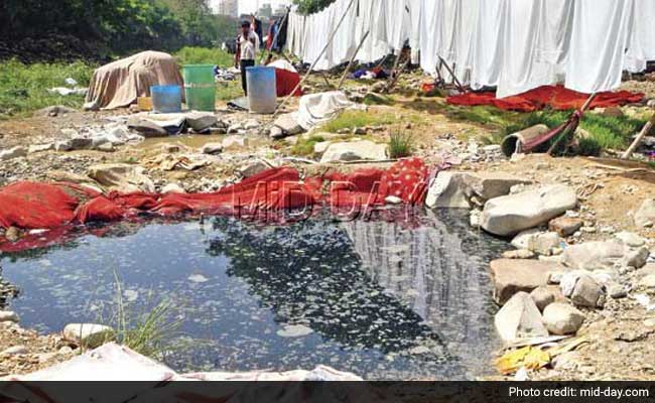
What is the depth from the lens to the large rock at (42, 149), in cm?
702.5
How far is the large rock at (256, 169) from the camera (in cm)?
591.0
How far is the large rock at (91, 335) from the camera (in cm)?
275.4
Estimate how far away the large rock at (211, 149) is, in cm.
702.3
